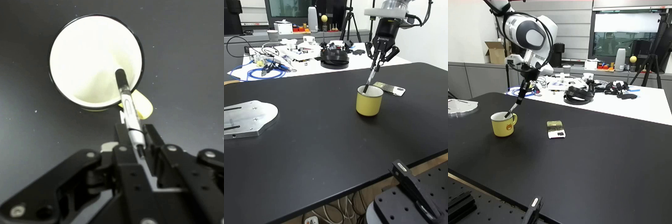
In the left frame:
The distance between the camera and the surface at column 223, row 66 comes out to 325 millimeters.
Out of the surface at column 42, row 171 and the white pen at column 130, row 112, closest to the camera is the white pen at column 130, row 112.
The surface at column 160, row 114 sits 312 millimeters from the camera.
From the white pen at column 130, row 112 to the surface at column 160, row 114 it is 147 millimeters.
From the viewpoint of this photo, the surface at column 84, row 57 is 240 millimeters away.
